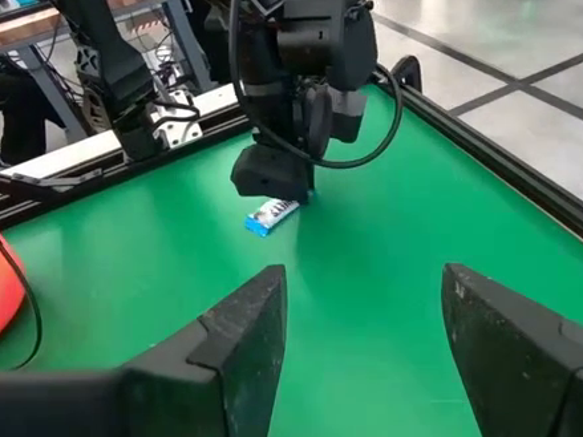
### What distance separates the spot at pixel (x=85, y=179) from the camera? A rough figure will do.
About 62 centimeters.

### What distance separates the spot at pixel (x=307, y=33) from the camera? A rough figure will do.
About 34 centimeters.

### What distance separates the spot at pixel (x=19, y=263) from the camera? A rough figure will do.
About 51 centimeters.

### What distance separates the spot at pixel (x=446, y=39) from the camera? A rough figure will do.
About 259 centimeters.

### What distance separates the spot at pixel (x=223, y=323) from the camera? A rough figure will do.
About 8 centimeters.

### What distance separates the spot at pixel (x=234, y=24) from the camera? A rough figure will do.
About 32 centimeters.

